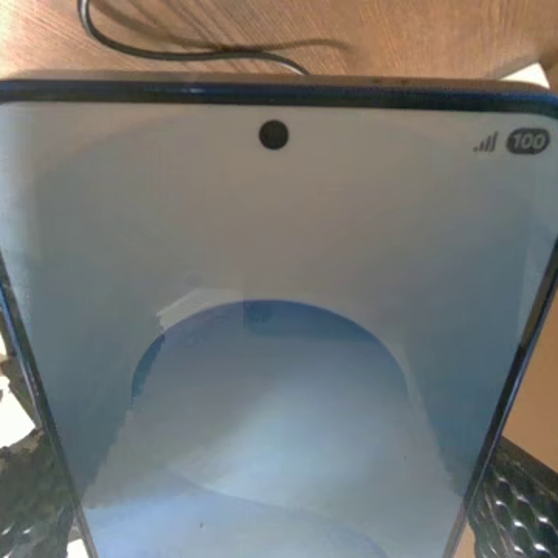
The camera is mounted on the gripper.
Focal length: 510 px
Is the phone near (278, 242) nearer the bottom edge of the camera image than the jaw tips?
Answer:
no
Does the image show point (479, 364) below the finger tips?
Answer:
no
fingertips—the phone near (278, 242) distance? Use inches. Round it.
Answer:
2
